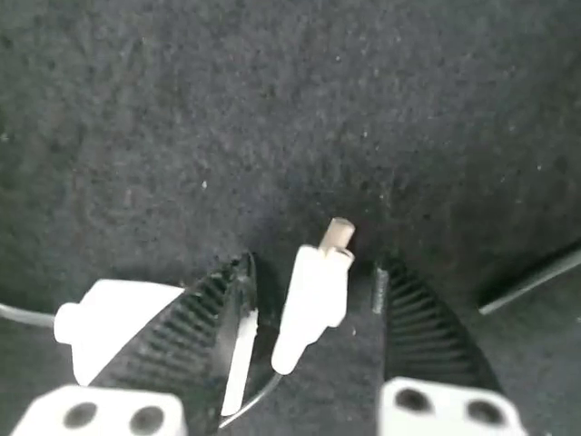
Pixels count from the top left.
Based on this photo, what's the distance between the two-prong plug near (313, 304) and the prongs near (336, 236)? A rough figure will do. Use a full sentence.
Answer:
The two-prong plug near (313, 304) and the prongs near (336, 236) sit about 2 cm from each other.
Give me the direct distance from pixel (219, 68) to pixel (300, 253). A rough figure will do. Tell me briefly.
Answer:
The 3D distance between pixel (219, 68) and pixel (300, 253) comes to 5 cm.
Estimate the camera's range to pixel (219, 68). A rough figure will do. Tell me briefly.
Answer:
The depth of pixel (219, 68) is 10 cm.
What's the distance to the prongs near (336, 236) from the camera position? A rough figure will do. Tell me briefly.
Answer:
The camera depth at the prongs near (336, 236) is 11 cm.
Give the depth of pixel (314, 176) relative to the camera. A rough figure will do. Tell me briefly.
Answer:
The z-distance from the camera to pixel (314, 176) is 11 cm.
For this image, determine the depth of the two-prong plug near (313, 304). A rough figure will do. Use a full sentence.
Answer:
In camera coordinates, the two-prong plug near (313, 304) has a depth of 11 cm.
